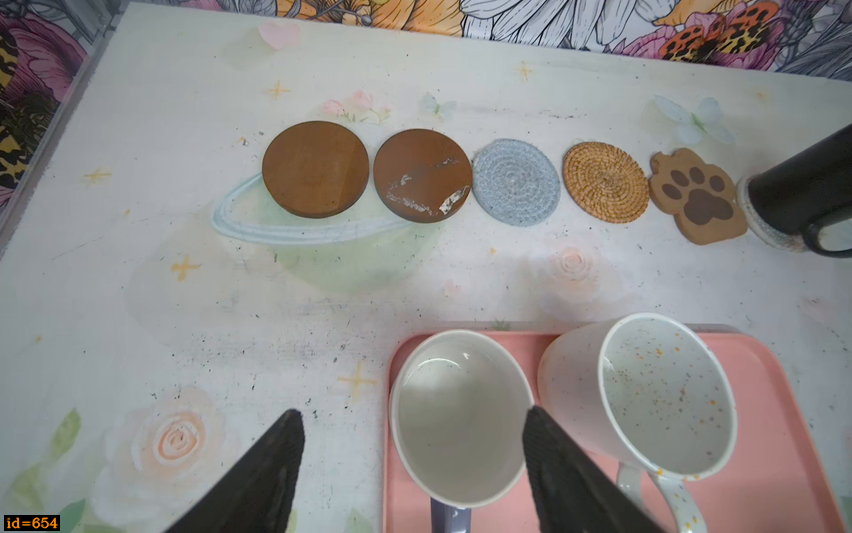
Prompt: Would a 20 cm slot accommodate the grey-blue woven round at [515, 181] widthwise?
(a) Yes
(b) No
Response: a

